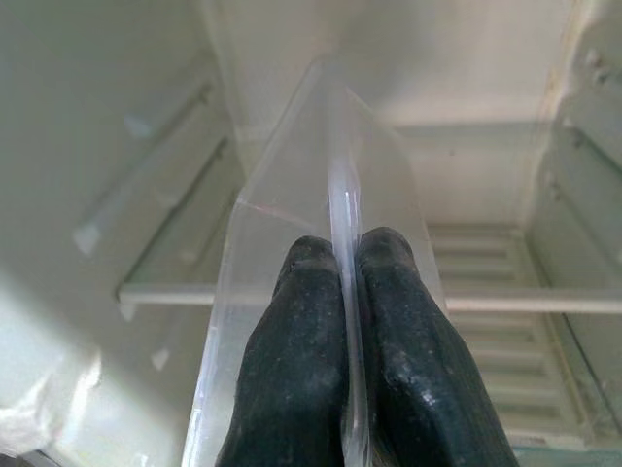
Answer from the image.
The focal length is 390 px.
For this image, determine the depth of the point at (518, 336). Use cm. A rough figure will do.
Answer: 38 cm
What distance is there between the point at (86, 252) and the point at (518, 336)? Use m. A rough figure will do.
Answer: 0.38 m
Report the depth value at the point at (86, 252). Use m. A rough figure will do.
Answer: 0.24 m
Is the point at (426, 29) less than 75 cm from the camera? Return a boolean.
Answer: true
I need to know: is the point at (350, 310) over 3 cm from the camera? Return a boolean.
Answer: true
